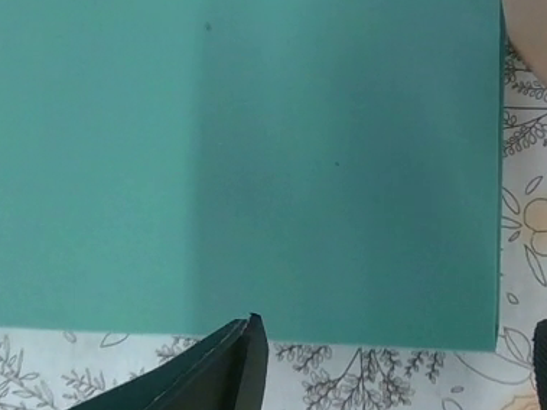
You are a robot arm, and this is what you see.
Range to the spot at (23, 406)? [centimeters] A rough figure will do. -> approx. 24 cm
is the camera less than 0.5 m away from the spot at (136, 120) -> yes
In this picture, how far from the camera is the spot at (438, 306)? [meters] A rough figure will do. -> approx. 0.18 m
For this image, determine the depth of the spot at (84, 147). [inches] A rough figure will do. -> approx. 9 in
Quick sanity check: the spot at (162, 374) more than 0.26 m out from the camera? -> no
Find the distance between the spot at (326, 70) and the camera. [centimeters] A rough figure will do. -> approx. 20 cm
